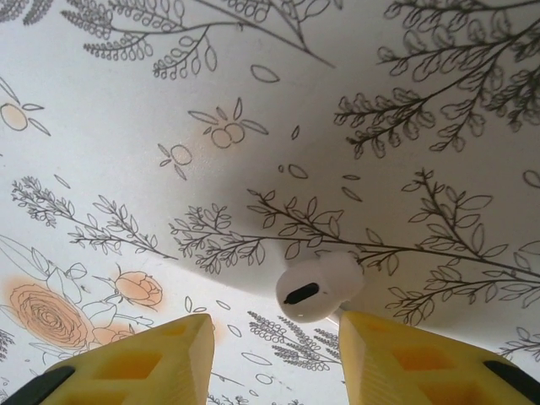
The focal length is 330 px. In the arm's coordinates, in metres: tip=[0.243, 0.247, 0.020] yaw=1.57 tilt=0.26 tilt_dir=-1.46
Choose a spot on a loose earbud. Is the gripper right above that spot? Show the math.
Loose earbud: pixel (319, 287)
Going straight down, the gripper lands at: (284, 302)
Gap right in the picture ≈ 0.011 m
Gap up in the picture ≈ 0.015 m
Picture right, in the arm's axes = (cos(yaw), sin(yaw)) = (cos(1.57), sin(1.57)) = (0.001, 1.000)
Picture up, in the arm's axes = (-sin(yaw), cos(yaw)) = (-1.000, 0.001)
Move = gap right × picture right + gap up × picture up = 0.011 × (0.001, 1.000) + 0.015 × (-1.000, 0.001) = (-0.015, 0.011) m
Goal = tip + move = (0.243, 0.247) + (-0.015, 0.011) = (0.228, 0.258) m
Length of the move = √((-0.015)² + 0.011²) = 0.019 m
Lined up (within 0.02 m)? 0.019 < 0.02, so yes
